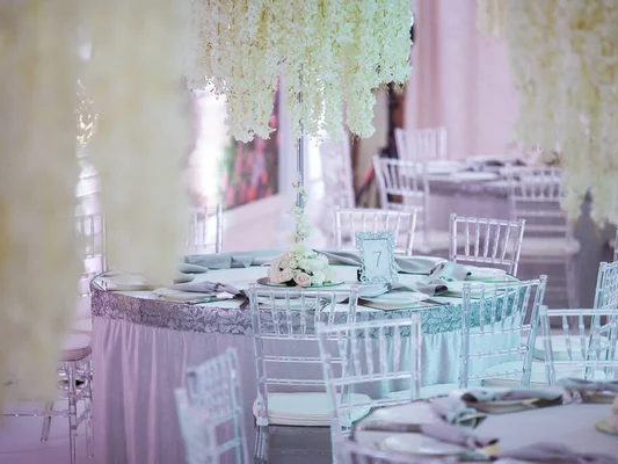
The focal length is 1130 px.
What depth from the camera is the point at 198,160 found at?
28.7ft

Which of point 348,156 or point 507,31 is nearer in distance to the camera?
point 507,31

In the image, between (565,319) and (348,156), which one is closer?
(565,319)

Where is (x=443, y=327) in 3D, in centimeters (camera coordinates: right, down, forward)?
(53, 38, 447)

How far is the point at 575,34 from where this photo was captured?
10.1 ft

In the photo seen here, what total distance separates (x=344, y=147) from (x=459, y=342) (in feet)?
17.7

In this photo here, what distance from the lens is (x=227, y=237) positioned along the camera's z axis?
31.6 feet

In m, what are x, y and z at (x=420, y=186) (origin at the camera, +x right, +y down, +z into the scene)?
(0.82, -0.34, 8.32)

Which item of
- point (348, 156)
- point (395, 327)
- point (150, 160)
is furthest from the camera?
point (348, 156)

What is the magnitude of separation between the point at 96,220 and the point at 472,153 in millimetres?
4947

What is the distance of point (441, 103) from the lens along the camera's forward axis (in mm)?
10847

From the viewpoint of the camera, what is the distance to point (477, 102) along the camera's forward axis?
10737 mm

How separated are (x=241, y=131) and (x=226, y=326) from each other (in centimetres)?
80

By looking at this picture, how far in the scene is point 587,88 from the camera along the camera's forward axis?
10.2 feet

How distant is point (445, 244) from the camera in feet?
24.8

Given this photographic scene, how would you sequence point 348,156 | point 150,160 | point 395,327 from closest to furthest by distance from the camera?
point 150,160, point 395,327, point 348,156

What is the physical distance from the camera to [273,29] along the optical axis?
4372 mm

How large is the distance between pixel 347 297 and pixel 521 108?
1552mm

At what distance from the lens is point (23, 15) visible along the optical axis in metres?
2.95

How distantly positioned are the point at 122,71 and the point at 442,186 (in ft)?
17.6

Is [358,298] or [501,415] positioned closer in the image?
[501,415]

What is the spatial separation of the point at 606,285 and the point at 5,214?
273 cm

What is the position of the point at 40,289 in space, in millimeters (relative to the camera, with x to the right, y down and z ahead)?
(-718, 153, 3028)
